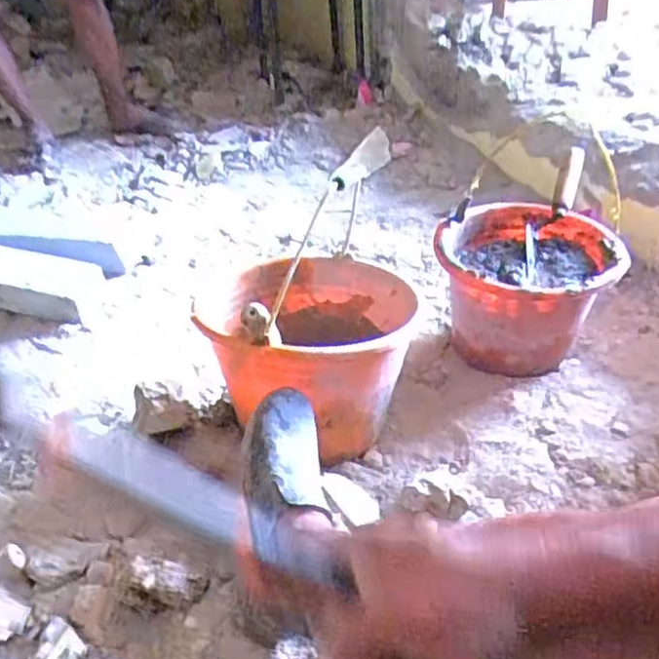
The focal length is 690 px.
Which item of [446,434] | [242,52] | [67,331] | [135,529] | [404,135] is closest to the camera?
[135,529]

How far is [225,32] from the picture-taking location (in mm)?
1862

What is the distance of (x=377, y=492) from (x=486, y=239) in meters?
0.473

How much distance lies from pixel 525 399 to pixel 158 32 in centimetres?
154.9

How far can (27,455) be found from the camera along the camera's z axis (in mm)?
981

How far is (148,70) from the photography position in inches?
81.67

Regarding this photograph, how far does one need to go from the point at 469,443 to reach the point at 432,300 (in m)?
0.379

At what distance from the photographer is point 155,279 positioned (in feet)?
4.595

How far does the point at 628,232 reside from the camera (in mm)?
1194

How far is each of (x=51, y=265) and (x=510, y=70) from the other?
118.3cm

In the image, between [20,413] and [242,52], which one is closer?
[20,413]

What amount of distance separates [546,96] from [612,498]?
105.2 centimetres

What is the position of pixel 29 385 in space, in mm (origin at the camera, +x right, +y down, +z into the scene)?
(-500, 94, 1132)

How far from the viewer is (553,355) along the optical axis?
1.041 meters

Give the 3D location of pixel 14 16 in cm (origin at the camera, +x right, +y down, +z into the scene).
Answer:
(-102.3, -101.6, 223.1)

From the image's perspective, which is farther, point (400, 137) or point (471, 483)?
point (400, 137)

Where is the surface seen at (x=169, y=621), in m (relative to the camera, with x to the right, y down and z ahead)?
(-0.170, 0.309, 0.715)

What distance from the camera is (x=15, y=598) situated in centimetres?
75.0

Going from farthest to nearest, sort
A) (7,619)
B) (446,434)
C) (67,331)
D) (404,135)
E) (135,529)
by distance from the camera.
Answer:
(404,135)
(67,331)
(446,434)
(135,529)
(7,619)

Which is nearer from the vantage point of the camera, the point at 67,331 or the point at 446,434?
the point at 446,434

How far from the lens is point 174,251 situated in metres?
1.517

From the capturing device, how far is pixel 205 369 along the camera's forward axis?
116.6cm

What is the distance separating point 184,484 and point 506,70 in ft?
4.396
